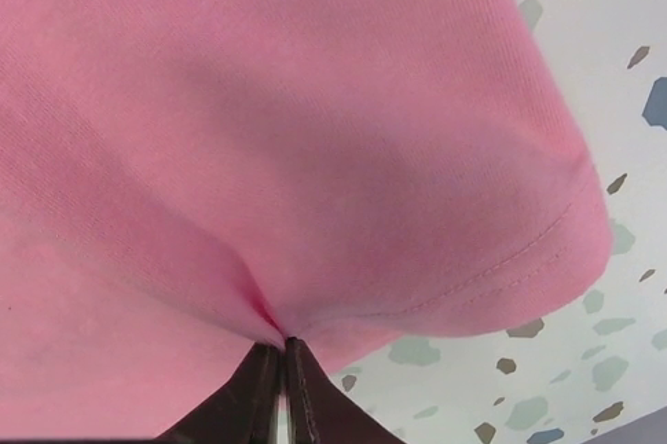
### How distant is the pink fabric located at (278,322) from the gripper fingertips? In metres, please.
0.008 meters

